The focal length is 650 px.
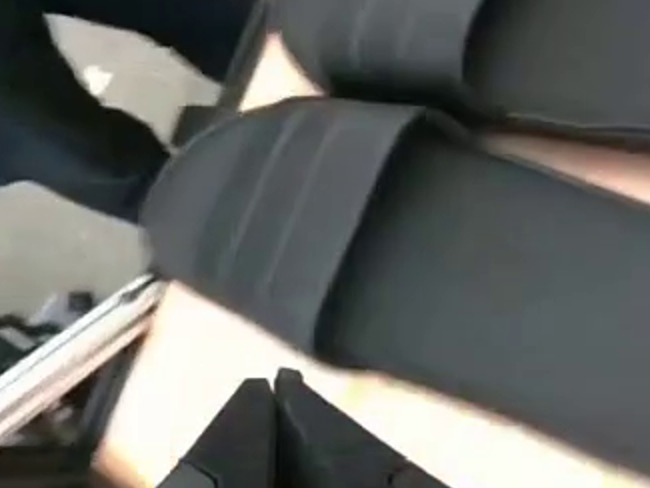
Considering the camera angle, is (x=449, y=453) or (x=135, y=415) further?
(x=135, y=415)

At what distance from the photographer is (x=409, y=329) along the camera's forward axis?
245 millimetres

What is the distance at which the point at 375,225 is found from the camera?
9.59 inches

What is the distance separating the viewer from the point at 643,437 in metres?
0.212

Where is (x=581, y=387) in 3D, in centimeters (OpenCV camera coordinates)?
(8.1, 4.6, 22.2)

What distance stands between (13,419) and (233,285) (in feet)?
0.421

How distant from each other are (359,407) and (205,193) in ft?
0.390

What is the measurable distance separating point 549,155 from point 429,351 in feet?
0.293

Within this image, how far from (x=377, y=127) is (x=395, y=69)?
31 millimetres

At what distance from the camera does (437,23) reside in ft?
0.812

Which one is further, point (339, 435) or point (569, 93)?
point (569, 93)

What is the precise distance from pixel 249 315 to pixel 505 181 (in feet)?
0.351

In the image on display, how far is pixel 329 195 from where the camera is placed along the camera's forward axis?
0.243 metres

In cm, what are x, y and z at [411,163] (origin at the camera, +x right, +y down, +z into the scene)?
(3.0, -2.9, 25.0)

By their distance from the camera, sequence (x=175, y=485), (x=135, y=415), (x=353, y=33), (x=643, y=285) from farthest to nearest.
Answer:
(x=135, y=415) → (x=353, y=33) → (x=643, y=285) → (x=175, y=485)

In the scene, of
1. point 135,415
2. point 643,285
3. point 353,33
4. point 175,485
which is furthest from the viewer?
point 135,415

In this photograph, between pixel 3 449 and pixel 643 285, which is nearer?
pixel 643 285

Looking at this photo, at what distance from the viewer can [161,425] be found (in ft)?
1.127

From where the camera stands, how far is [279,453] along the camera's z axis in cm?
8.4

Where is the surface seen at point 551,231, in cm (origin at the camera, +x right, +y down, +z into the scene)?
(7.5, -0.4, 23.9)

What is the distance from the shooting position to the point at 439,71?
0.247 metres

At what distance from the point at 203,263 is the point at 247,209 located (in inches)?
1.33

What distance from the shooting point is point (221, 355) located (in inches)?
13.30
